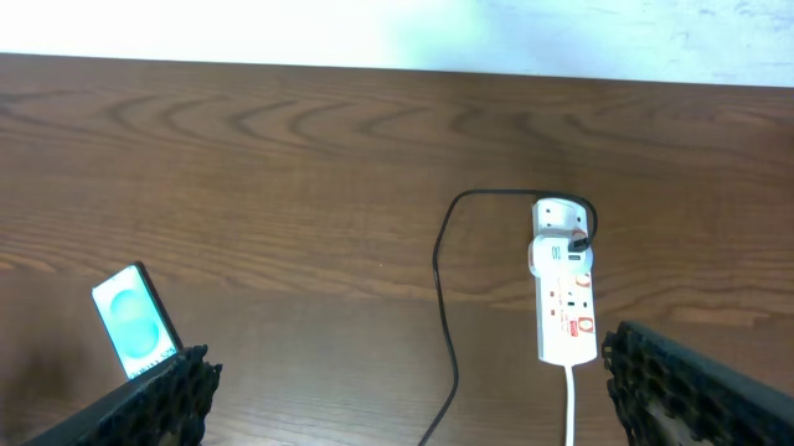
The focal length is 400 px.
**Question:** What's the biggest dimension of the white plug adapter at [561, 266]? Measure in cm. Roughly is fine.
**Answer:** I make the white plug adapter at [561, 266] about 20 centimeters.

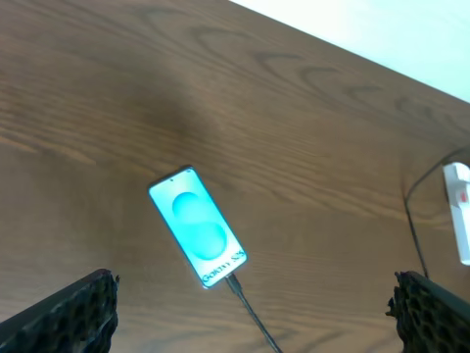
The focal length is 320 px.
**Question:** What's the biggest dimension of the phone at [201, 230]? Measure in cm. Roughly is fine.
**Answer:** I make the phone at [201, 230] about 15 centimeters.

